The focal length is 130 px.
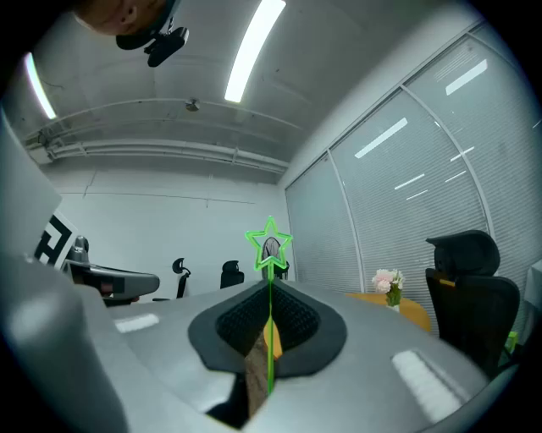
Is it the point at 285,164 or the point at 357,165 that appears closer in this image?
the point at 357,165

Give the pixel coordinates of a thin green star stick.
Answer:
(269, 287)

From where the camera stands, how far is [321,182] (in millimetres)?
1653

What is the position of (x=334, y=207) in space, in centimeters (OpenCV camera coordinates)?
(75.2, -9.4, 144.5)

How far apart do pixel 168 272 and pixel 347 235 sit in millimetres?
2417

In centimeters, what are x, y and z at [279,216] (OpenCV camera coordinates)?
(16.7, 1.3, 250.8)

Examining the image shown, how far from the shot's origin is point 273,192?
2666 millimetres

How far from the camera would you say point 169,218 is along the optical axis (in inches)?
67.60

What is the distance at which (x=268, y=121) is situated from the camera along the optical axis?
2318 mm

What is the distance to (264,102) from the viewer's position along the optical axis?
1.897 metres

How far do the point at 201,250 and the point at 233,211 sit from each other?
0.827 m

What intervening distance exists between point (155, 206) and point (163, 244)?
0.652 m

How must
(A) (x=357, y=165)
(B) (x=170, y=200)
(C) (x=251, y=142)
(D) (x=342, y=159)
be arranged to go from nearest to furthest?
(A) (x=357, y=165)
(D) (x=342, y=159)
(B) (x=170, y=200)
(C) (x=251, y=142)

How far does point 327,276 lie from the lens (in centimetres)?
143.6

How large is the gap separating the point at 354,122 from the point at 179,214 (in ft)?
8.961

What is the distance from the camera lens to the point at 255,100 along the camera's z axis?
1.839 m

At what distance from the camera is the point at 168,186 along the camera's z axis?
1.843 metres

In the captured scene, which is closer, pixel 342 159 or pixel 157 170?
pixel 342 159
